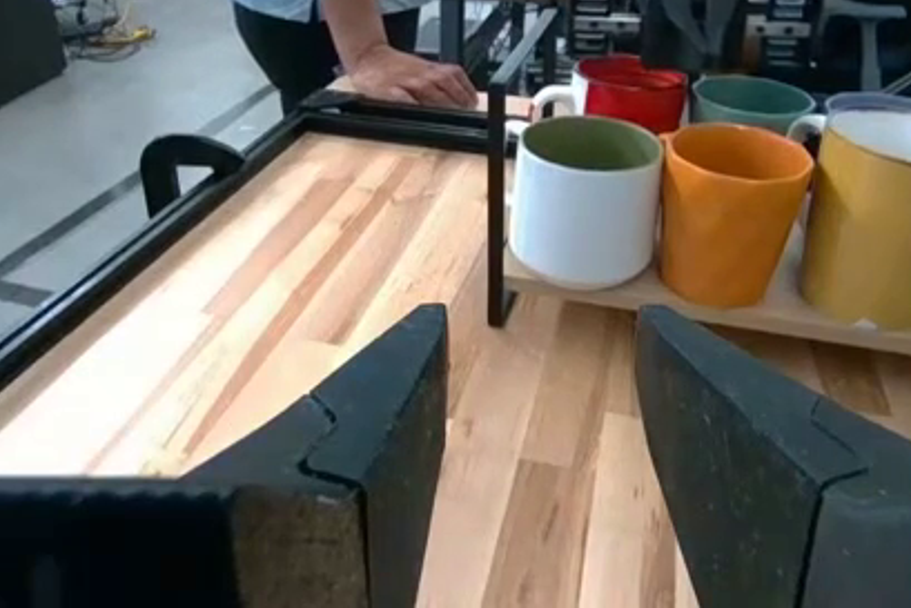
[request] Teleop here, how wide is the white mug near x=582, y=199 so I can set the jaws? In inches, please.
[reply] 3.8 in
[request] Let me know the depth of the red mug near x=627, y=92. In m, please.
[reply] 0.523 m
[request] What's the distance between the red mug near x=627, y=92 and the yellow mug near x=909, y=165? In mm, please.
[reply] 195 mm
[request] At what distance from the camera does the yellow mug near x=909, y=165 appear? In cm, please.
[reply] 39.1 cm
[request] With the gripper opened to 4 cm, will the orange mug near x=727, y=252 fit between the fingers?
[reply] No
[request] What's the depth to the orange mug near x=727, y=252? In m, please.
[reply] 0.446 m
